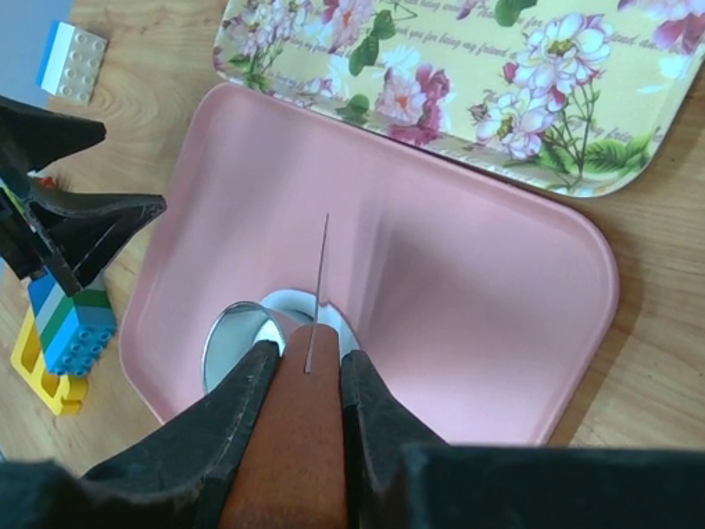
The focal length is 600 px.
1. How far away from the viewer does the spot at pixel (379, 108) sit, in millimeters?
approx. 317 mm
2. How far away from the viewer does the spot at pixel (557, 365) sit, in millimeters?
approx. 235 mm
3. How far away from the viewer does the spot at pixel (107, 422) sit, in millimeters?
approx. 458 mm
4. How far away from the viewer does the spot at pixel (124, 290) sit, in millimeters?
approx. 468 mm
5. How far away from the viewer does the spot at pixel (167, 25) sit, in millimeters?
approx. 480 mm
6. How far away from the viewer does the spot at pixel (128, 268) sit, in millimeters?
approx. 468 mm
